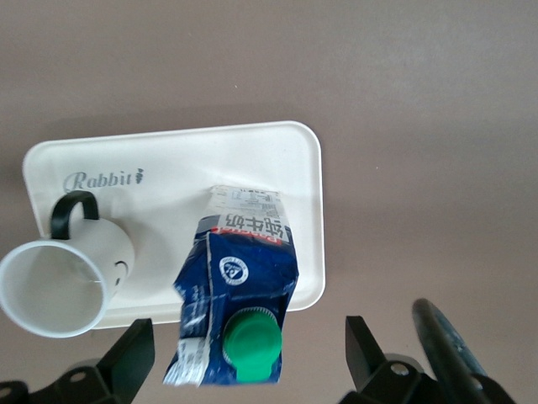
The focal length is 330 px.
How far is the tray near column 150, row 181 displaced vertically from the end effector's aim, in the end effector frame?
a. up 6 centimeters b. down 6 centimeters
-> a
how far left-right is the cup near column 60, row 281 relative to the hand
a. right 21 centimeters b. left 21 centimeters
-> b
quick check: the tray near column 150, row 181 left or right of the tool tip
a. left b. right
-> a
How far forward until the jaws are level with the tray near column 150, row 181?
a. 28 centimeters b. 19 centimeters
-> b
What's the move from fingertips to the green round cap near column 253, row 334, per gripper axis, in centimeters? Roughly is fine.
-> right 0 centimeters; down 1 centimeter; forward 0 centimeters
Estimate the distance from the camera to the cup near column 60, row 281.
a. 16 centimeters b. 23 centimeters c. 34 centimeters d. 48 centimeters
-> c
